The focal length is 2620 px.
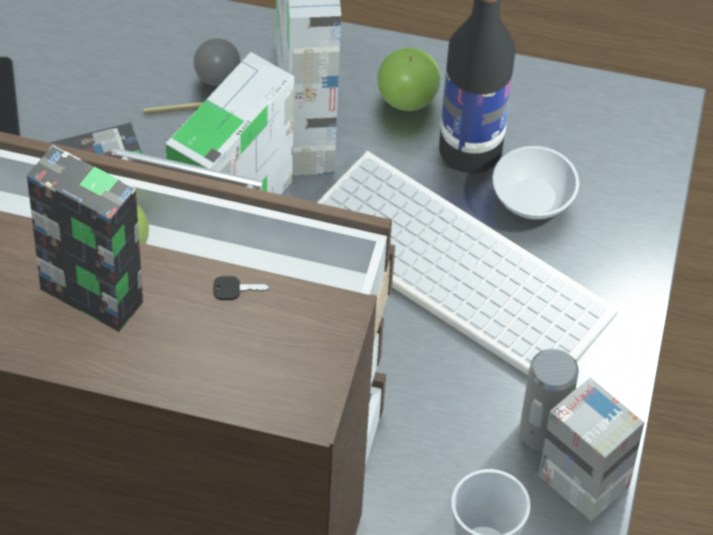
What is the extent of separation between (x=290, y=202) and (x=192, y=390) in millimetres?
235

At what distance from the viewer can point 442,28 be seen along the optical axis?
4.091 meters

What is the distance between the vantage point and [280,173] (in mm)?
3017

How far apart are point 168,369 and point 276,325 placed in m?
0.111

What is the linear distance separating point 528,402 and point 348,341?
423 millimetres

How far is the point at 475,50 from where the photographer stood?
291.1cm

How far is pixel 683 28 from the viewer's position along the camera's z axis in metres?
4.105

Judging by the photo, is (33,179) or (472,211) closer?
(33,179)

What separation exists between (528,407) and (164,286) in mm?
523

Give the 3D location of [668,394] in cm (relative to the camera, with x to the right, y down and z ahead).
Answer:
(44.4, 18.1, 372.6)

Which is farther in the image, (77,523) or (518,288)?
(518,288)

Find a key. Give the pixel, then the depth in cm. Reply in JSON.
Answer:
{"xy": [233, 288], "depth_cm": 246.4}

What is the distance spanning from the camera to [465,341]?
2948 mm

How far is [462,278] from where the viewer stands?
297.5cm

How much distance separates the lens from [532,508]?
9.283 feet

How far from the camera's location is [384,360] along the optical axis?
9.612 ft

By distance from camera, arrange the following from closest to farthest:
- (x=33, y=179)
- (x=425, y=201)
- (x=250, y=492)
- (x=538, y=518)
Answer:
(x=33, y=179) < (x=250, y=492) < (x=538, y=518) < (x=425, y=201)

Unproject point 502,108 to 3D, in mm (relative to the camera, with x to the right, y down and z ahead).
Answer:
(167, -182, 2996)
